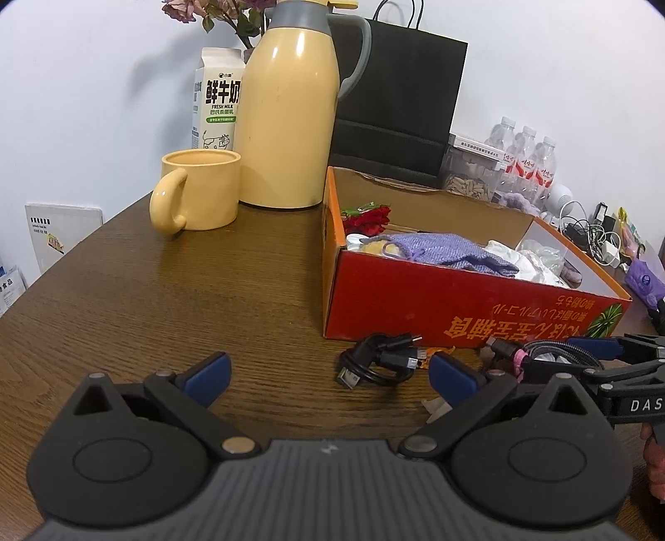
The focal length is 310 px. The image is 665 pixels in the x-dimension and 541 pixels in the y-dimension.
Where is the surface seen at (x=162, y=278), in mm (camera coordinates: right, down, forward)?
(-149, 0, 245)

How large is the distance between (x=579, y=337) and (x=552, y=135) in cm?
61.2

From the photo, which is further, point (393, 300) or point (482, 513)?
point (393, 300)

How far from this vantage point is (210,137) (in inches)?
17.40

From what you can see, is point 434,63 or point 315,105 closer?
point 315,105

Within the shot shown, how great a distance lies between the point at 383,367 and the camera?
202 mm

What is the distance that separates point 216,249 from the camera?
0.992 ft

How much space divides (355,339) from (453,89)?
472 mm

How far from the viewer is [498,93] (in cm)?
52.4

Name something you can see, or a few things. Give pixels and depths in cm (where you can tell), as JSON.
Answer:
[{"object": "yellow mug", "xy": [200, 191], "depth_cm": 30.2}, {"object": "black paper bag", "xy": [395, 103], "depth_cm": 47.1}, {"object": "yellow thermos", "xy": [286, 103], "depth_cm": 34.0}, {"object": "milk carton", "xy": [215, 100], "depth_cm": 41.2}, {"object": "pink tie", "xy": [519, 361]}, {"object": "small black coiled cable", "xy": [378, 357]}]

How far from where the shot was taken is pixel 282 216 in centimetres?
39.7

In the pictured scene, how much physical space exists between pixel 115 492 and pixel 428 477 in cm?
5.9

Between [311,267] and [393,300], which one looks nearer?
[393,300]

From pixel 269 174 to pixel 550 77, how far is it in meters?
0.694

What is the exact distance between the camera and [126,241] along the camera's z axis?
285 millimetres

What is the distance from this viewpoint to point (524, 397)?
78 mm

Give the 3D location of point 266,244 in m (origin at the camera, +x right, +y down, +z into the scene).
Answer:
(-0.069, -0.036, 0.325)

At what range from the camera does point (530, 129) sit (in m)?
0.532
